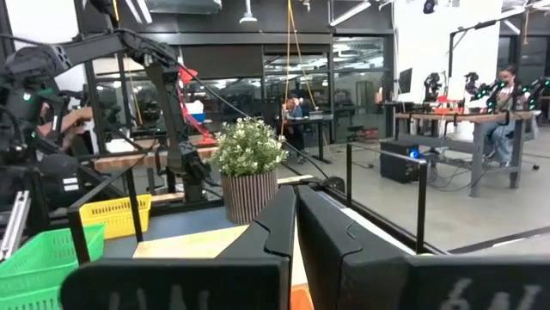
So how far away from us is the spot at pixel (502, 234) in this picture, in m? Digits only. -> 2.419
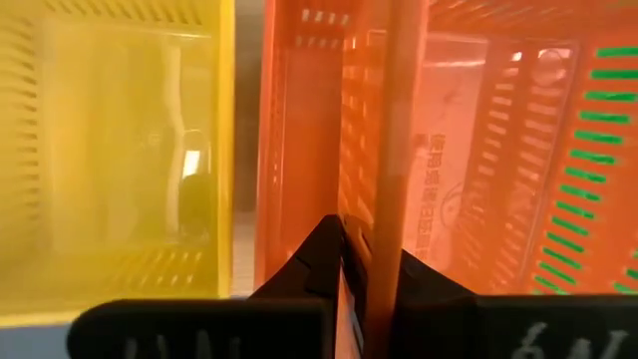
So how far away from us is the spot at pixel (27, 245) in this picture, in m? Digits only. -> 0.170
